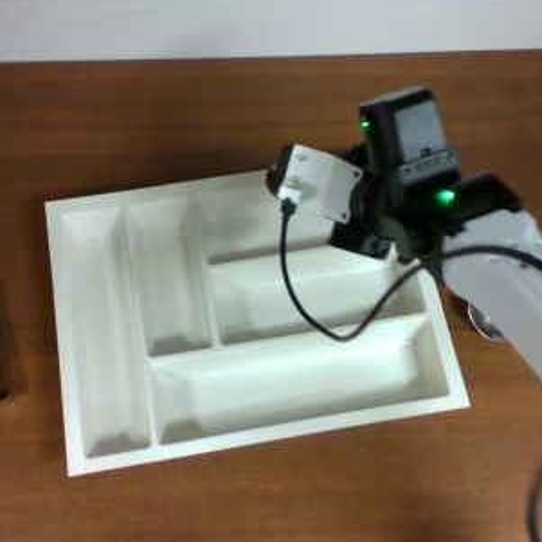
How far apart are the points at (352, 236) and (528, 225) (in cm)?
22.4
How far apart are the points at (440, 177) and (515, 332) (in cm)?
15.8
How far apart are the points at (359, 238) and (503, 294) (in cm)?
24.1
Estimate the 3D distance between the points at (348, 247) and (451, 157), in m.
0.155
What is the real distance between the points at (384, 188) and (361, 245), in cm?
8.3
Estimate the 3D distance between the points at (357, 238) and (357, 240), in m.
0.002
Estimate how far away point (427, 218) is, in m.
0.610
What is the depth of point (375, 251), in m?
0.788
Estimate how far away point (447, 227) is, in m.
0.587
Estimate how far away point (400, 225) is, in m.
0.625
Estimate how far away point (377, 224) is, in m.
0.728
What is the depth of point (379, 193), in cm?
72.8
